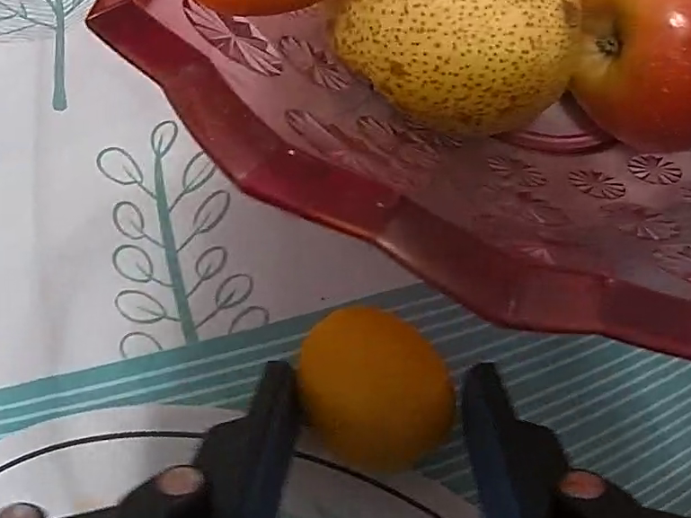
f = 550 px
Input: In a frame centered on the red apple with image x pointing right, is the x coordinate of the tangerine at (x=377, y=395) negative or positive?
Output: negative
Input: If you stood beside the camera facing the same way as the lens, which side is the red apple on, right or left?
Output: right
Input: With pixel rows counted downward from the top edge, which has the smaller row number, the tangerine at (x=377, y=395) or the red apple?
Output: the red apple
